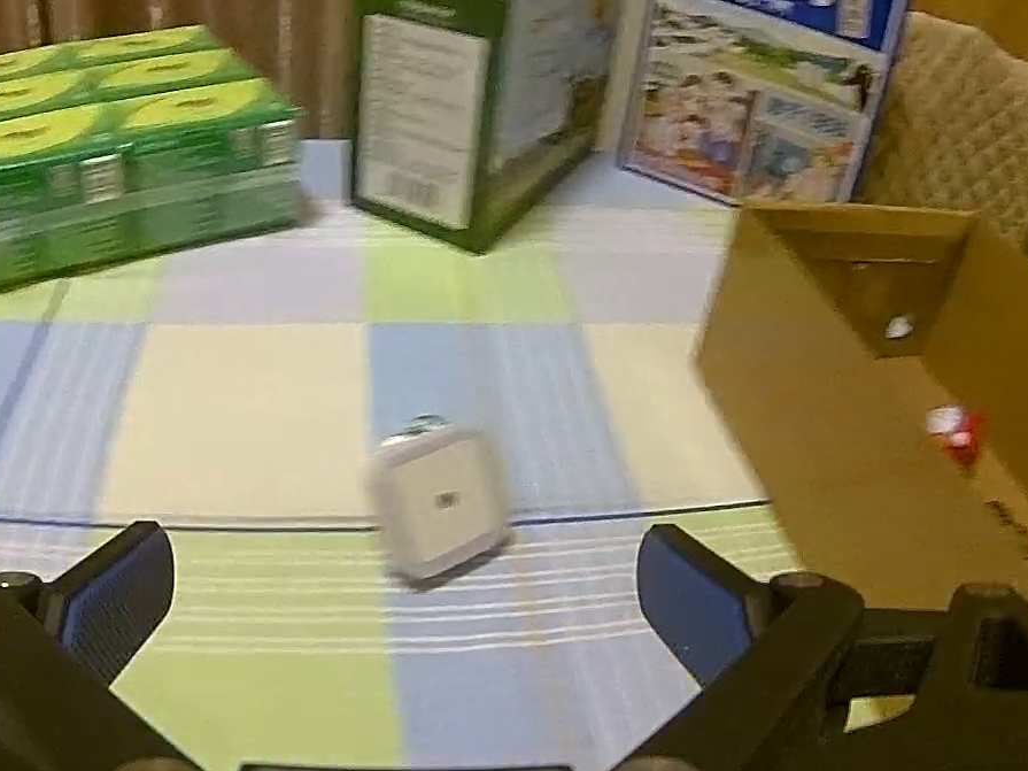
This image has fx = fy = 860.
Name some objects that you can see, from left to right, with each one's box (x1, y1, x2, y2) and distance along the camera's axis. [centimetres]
small white square device: [370, 417, 510, 583], 40.0 cm
small red object: [926, 406, 982, 468], 44.8 cm

